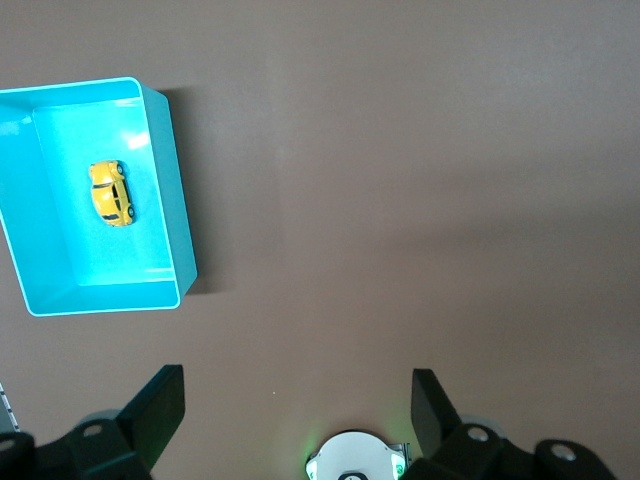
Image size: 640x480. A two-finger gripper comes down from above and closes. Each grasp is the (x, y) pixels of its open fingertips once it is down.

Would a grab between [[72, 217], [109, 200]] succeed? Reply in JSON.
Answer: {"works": false, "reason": "finger_hits_object"}

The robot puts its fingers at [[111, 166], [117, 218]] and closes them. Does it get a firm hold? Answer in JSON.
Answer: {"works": false, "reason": "too_narrow"}

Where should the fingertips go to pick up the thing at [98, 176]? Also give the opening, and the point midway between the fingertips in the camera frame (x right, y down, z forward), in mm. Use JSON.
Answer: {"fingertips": [[86, 185], [135, 173]], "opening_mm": 86, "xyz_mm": [-339, -103, 615]}

